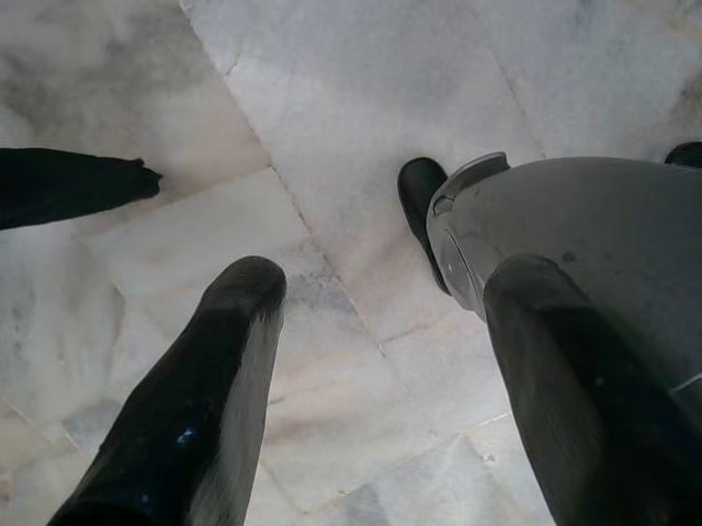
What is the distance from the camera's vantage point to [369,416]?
66.4 cm

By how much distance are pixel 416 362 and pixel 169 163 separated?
43.8 centimetres

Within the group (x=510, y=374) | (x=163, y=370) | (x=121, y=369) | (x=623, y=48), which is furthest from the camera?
(x=121, y=369)

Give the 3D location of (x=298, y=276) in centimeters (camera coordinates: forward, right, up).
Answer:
(61.6, -7.2, -1.6)

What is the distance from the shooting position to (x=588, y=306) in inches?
3.02

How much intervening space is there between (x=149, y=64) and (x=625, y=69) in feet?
1.946

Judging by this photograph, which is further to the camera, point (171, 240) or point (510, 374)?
point (171, 240)

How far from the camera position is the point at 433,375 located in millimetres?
641

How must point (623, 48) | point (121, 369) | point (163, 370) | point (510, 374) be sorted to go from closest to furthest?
1. point (163, 370)
2. point (510, 374)
3. point (623, 48)
4. point (121, 369)

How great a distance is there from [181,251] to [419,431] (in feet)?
1.432

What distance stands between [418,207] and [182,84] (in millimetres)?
342

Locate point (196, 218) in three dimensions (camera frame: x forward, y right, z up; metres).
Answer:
(0.605, -0.211, 0.064)

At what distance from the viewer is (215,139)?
1.900 ft

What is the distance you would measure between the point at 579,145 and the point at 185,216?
0.524 meters

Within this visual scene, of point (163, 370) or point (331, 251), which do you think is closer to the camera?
point (163, 370)

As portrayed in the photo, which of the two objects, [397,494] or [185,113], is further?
[397,494]

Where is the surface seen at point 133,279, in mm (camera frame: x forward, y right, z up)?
(634, -313, -21)

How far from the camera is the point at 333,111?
0.560 metres

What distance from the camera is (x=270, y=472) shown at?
2.290ft

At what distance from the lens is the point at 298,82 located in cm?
55.5

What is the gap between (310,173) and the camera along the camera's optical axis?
0.581 m

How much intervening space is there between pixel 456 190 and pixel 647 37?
0.420m

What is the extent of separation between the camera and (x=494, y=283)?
97 mm
